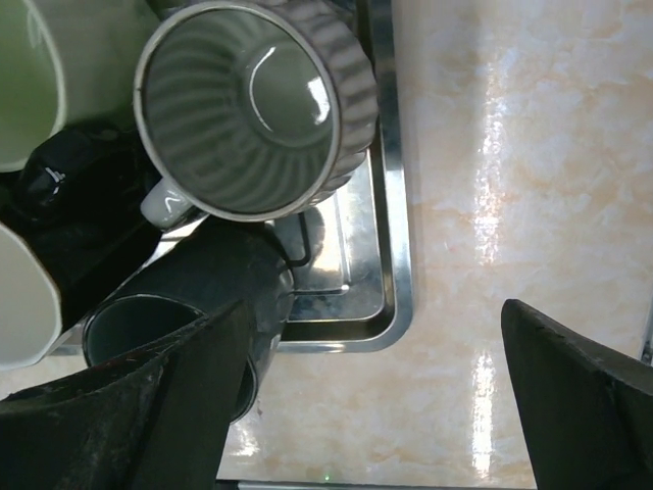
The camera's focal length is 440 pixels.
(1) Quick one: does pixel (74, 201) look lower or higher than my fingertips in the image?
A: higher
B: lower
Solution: A
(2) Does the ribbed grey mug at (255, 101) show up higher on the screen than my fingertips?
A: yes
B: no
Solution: A
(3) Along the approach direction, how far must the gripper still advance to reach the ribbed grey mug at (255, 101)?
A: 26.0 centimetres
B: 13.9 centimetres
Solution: B
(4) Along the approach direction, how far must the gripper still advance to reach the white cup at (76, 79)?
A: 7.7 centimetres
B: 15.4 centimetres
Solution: A
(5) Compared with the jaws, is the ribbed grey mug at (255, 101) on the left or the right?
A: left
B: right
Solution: A
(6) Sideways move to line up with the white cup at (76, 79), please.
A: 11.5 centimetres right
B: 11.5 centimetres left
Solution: B
